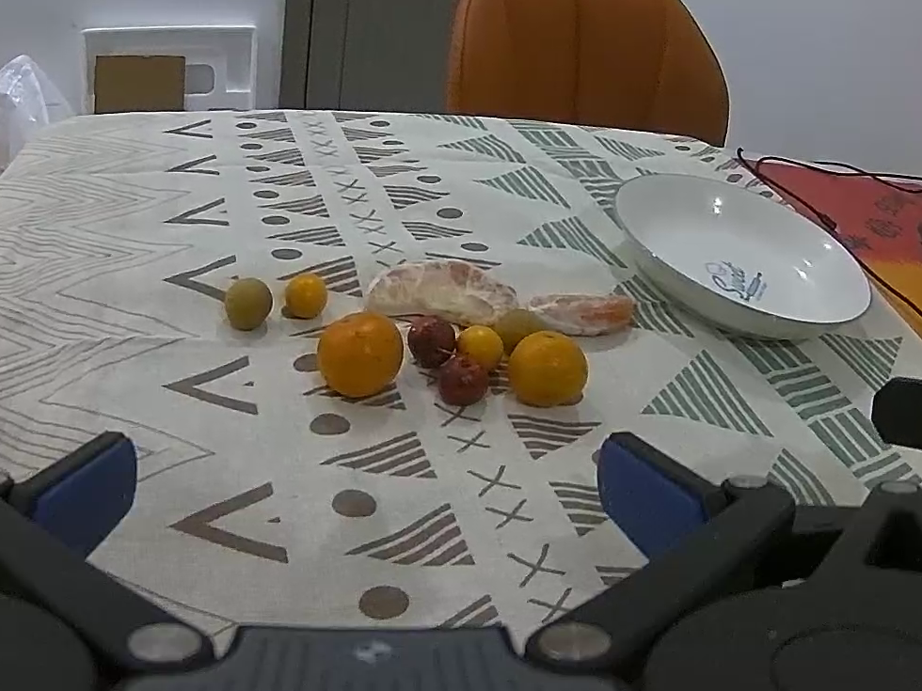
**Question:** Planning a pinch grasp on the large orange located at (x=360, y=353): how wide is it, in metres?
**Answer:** 0.041 m

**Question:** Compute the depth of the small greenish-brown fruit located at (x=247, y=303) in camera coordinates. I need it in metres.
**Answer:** 0.362 m

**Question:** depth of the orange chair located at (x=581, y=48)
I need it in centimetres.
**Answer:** 95.2 cm

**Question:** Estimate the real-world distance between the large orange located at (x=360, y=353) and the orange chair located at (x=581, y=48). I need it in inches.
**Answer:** 31.2 in

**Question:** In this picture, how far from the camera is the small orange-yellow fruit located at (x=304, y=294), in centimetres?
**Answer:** 37.7 cm

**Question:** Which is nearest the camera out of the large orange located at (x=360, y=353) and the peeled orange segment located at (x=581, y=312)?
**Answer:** the large orange

